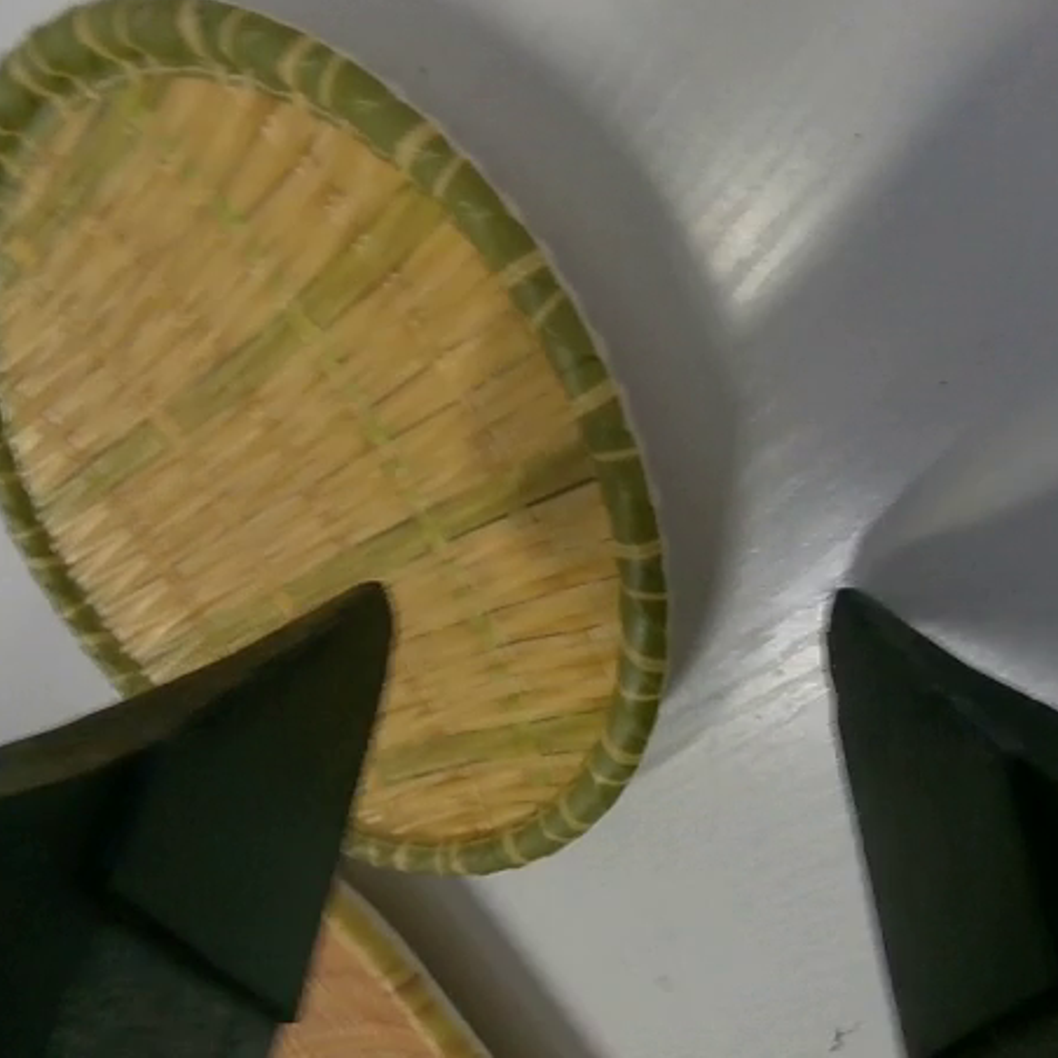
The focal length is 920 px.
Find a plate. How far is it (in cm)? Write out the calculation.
Pixel: (272, 382)
Opposite edges: (49, 21), (553, 851)
Size in the image = sqrt((553 - 49)^2 + (851 - 21)^2) = 971 px
Actual size: about 17.3 cm
Distance from the camera = focal length * actual size / size in the image = 920 * 17.3 / 971 = 16.4 cm
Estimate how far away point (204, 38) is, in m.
0.140
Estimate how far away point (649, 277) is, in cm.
14.2
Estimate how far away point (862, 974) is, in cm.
18.5
